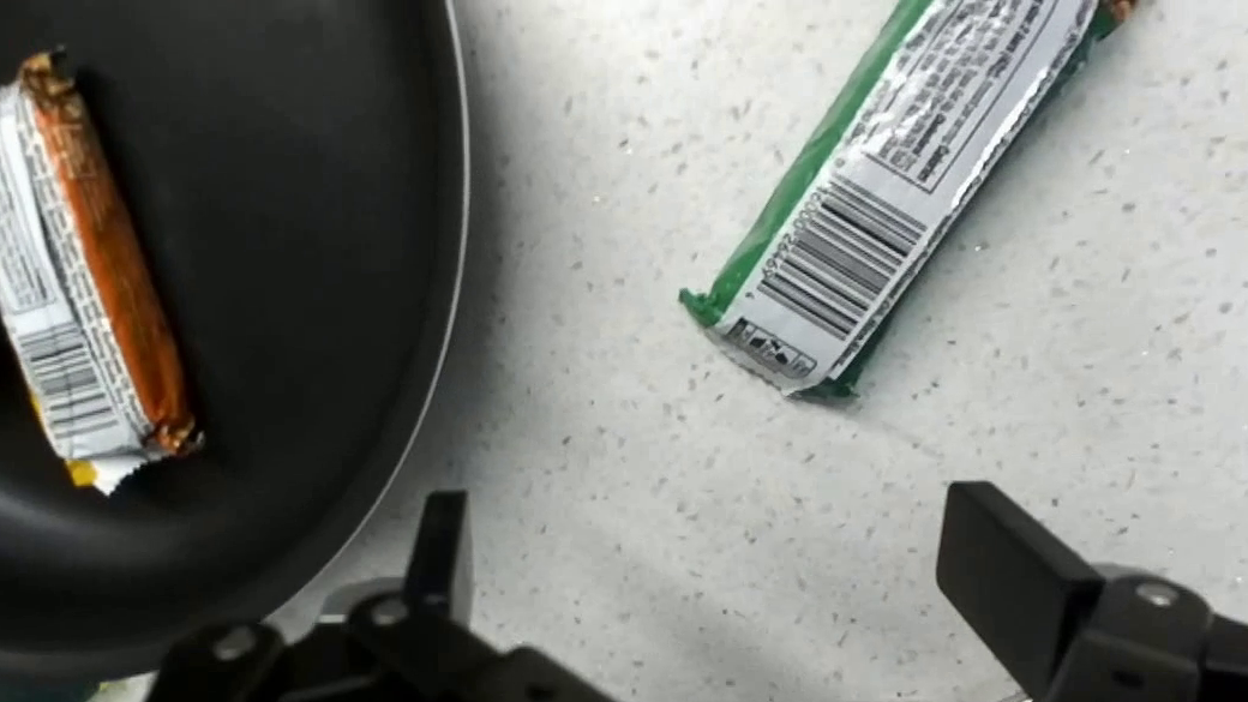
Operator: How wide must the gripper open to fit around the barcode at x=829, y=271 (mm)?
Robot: 26 mm
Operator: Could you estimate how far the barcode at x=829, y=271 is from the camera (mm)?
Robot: 208 mm
